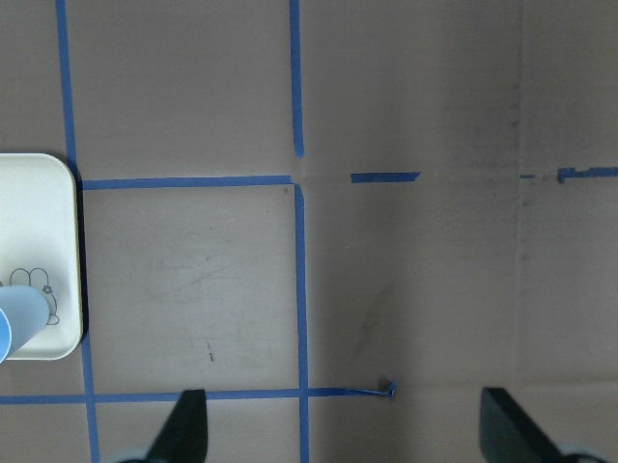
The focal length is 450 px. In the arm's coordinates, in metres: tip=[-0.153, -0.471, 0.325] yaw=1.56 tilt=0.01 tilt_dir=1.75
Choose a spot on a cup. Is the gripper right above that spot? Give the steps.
Cup: at (24, 309)
Going straight down, the gripper lands at: (320, 254)
Offset right in the image ≈ -0.294 m
Offset up in the image ≈ -0.044 m
Image right, in the arm's axes = (cos(yaw), sin(yaw)) = (cos(1.56), sin(1.56)) = (0.011, 1.000)
Image up, in the arm's axes = (-sin(yaw), cos(yaw)) = (-1.000, 0.011)
Move = offset right · image right + offset up · image up = -0.294 · (0.011, 1.000) + (-0.044) · (-1.000, 0.011) = (0.041, -0.294) m
Target = tip + move = (-0.153, -0.471) + (0.041, -0.294) = (-0.112, -0.765) m
Distance to move = √(0.041² + (-0.294)²) = 0.297 m
Lined up (within 0.02 m)? 0.297 ≥ 0.02, so no
